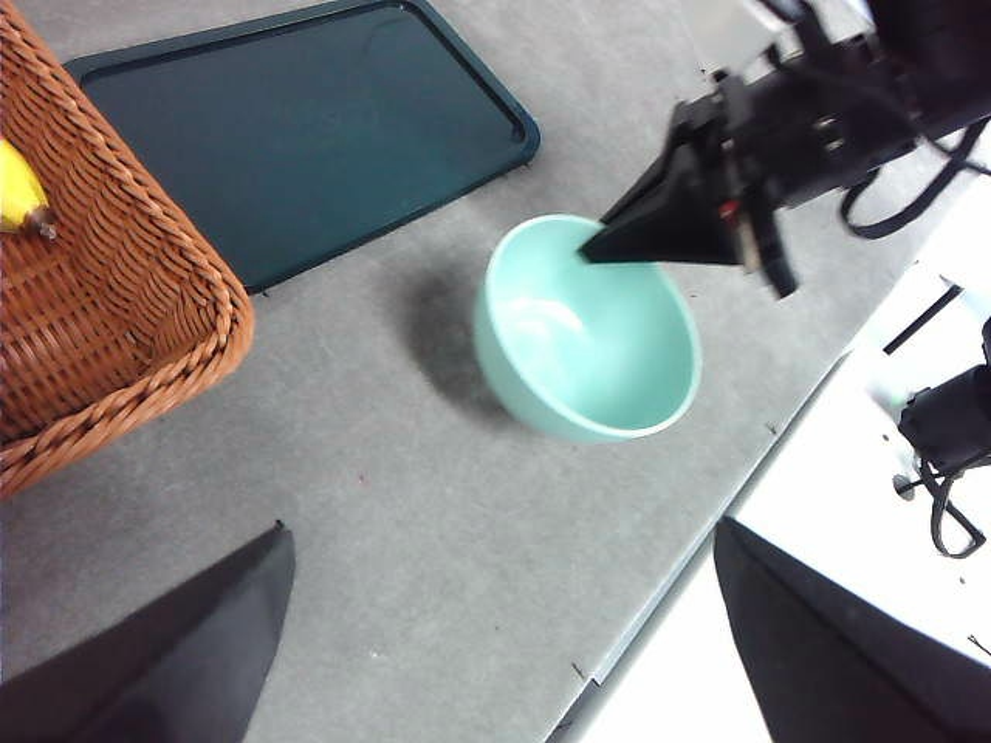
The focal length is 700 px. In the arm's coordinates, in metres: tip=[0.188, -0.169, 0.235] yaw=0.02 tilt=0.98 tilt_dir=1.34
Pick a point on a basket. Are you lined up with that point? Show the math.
Basket: at (126, 316)
Where the gripper would land if it went straight down: (336, 711)
Offset right in the picture ≈ -0.118 m
Offset up in the picture ≈ 0.155 m
Picture right, in the arm's axes = (cos(yaw), sin(yaw)) = (cos(0.02), sin(0.02)) = (1.000, 0.020)
Picture up, in the arm's axes = (-sin(yaw), cos(yaw)) = (-0.020, 1.000)
Move = offset right * picture right + offset up * picture up = -0.118 * (1.000, 0.020) + 0.155 * (-0.020, 1.000) = (-0.121, 0.153) m
Goal = tip + move = (0.188, -0.169) + (-0.121, 0.153) = (0.067, -0.016) m
Length of the move = sqrt((-0.121)^2 + 0.153^2) = 0.195 m
Lined up (within 0.02 m)? 0.195 >= 0.02, so no
